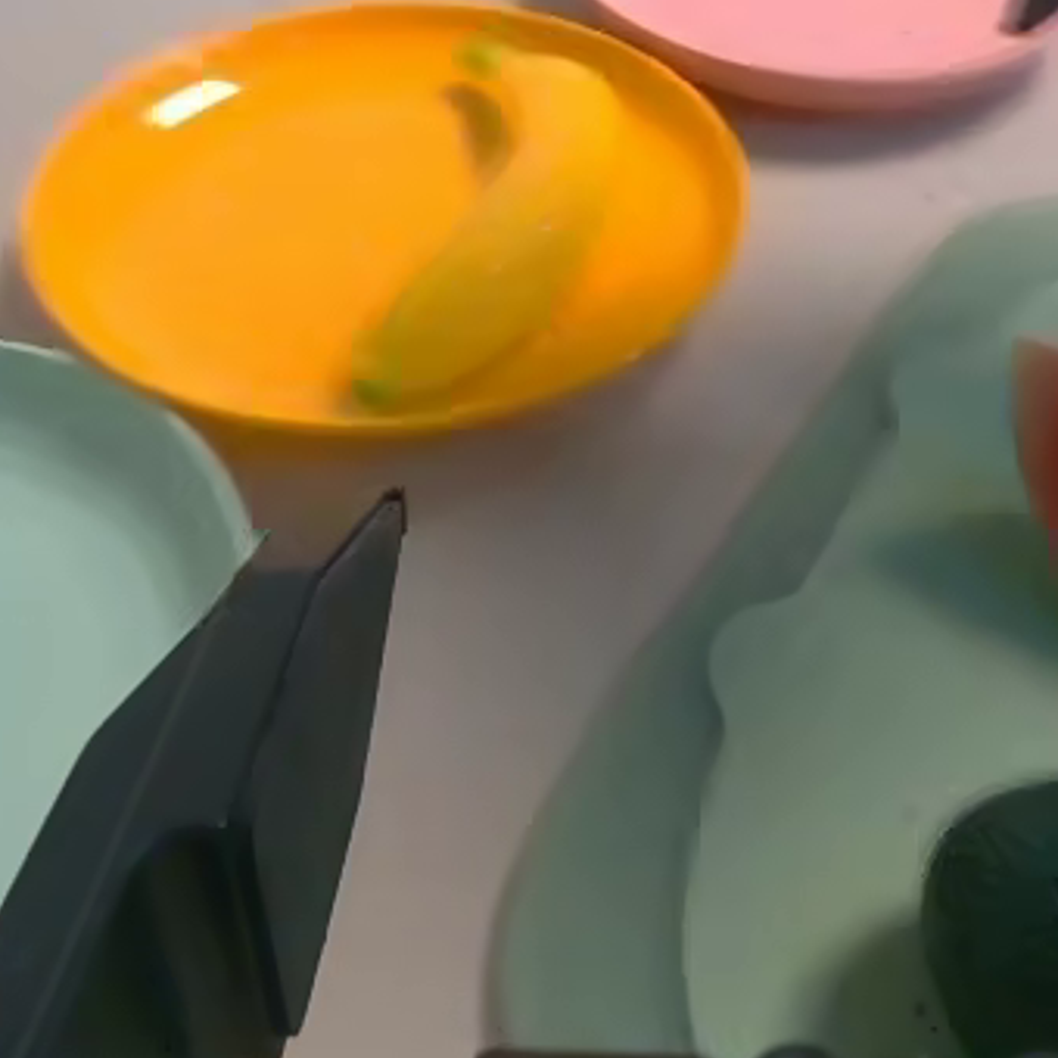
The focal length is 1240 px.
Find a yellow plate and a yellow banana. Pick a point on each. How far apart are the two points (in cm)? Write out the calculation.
Yellow plate: pixel (231, 213), depth ≈ 35.4 cm
Yellow banana: pixel (502, 275), depth ≈ 30.5 cm
Gap across the image ≈ 8.8 cm
Depth gap = 35.4 − 30.5 = 4.9 cm
Straight-line distance = √(gap across the image² + depth gap²) = √(8.8² + 4.9²) = 10.1 cm
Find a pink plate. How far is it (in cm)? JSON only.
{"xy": [869, 10], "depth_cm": 43.2}
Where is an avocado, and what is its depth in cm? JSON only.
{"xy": [1047, 922], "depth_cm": 16.2}
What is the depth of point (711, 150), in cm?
35.1
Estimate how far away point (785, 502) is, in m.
0.285
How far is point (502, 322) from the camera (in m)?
0.306
